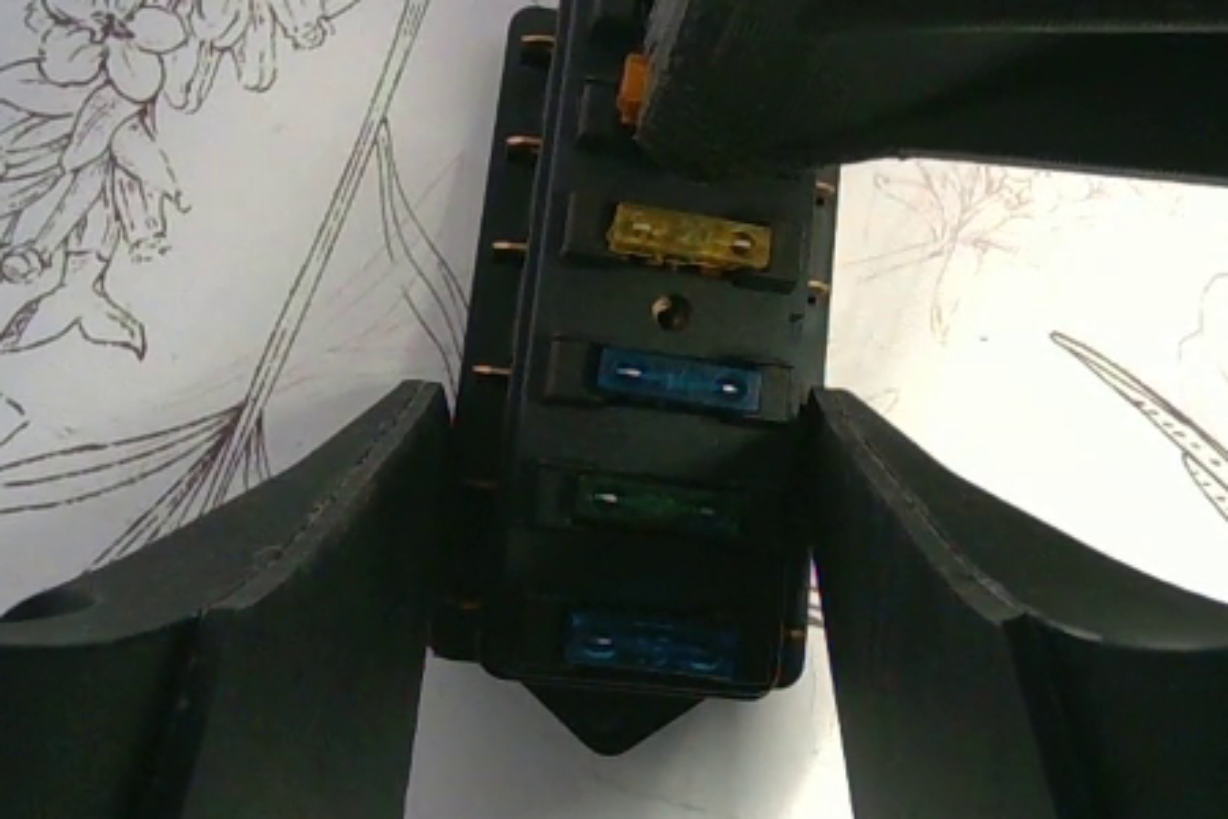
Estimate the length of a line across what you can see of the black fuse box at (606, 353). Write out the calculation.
Actual size: about 4.8 cm
Opposite edges: (467, 339), (820, 375)
Apparent size = sqrt((820 - 467)^2 + (375 - 339)^2) = 355 px
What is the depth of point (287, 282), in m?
0.156
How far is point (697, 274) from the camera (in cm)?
13.6
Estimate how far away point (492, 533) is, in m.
0.129
